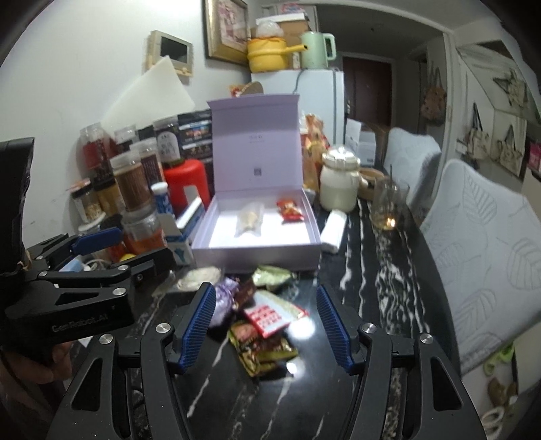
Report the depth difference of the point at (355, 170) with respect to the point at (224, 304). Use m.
0.178 metres

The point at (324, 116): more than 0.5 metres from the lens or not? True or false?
True

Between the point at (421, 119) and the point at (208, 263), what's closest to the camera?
The point at (208, 263)

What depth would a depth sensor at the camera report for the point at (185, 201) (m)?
0.426 metres

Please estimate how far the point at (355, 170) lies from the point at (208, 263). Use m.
0.372 metres

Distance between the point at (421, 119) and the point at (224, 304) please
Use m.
3.247 metres

